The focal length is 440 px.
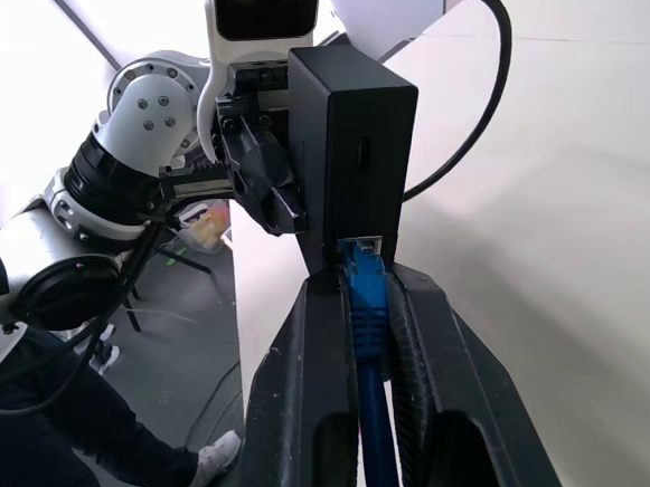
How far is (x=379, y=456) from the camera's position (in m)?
0.07

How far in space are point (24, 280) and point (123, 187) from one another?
8.0 cm

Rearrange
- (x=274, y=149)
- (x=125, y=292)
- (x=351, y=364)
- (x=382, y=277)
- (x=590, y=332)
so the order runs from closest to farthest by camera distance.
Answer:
(x=351, y=364) < (x=382, y=277) < (x=274, y=149) < (x=590, y=332) < (x=125, y=292)

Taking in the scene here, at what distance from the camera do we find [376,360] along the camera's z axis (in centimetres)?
7.9

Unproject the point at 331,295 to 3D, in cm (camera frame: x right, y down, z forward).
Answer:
(0.1, 0.9, 7.9)

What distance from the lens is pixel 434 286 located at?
3.18 inches

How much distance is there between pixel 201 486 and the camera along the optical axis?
1100mm

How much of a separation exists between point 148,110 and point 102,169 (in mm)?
47

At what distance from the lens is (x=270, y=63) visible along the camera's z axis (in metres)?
0.18

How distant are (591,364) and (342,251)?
0.14 m

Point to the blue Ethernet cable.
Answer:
(367, 307)

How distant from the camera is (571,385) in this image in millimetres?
181

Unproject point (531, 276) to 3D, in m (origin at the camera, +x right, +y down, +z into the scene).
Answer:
(0.108, 0.017, 0.231)

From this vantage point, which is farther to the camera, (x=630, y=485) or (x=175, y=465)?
(x=175, y=465)

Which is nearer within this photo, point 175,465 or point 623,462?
point 623,462

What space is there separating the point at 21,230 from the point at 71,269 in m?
0.04

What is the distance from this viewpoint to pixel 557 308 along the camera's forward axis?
210 mm

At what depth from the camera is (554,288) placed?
219 millimetres
